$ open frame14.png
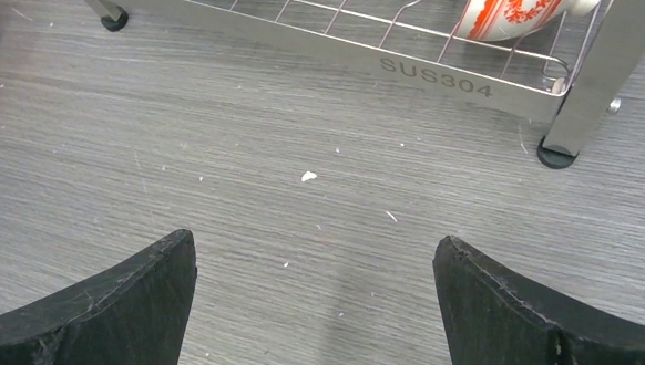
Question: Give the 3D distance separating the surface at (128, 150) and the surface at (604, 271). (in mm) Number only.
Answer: 343

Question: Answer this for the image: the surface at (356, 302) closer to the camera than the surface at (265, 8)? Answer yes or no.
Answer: yes

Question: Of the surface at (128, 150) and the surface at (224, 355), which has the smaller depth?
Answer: surface at (224, 355)

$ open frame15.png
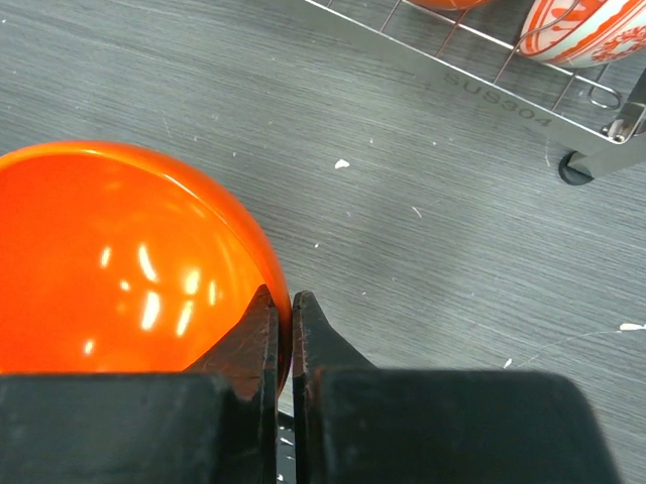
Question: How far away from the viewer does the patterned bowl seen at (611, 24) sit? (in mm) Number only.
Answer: 201

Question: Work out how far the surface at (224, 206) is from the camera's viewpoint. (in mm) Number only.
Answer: 112

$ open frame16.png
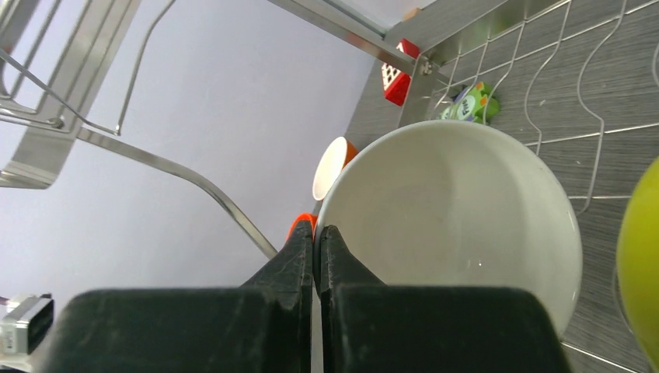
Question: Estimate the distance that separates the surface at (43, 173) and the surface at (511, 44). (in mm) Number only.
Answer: 444

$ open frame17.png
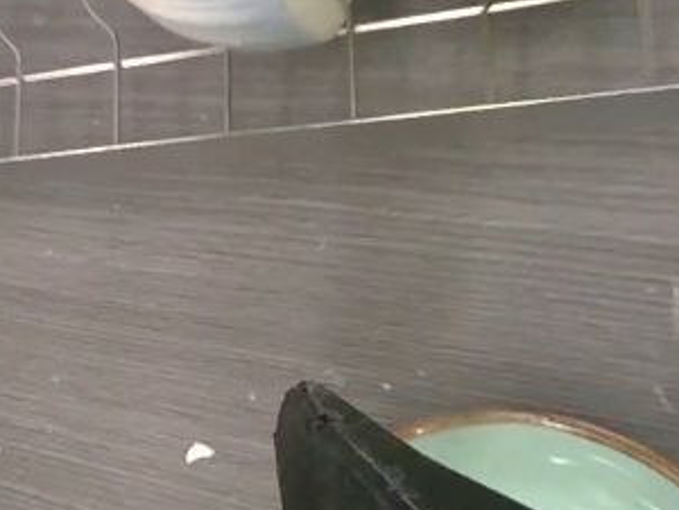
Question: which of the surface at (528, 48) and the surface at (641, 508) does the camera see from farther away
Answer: surface at (528, 48)

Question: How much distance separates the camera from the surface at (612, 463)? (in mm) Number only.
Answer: 249

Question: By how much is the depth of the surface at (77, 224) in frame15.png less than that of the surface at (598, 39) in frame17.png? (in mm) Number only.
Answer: 185

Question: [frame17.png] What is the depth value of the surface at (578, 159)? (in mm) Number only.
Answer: 324

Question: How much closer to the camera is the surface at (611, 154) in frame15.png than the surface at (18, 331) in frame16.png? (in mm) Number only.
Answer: 61

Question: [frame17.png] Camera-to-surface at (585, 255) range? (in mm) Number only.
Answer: 319

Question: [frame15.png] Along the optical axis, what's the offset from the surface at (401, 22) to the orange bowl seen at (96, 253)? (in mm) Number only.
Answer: -171

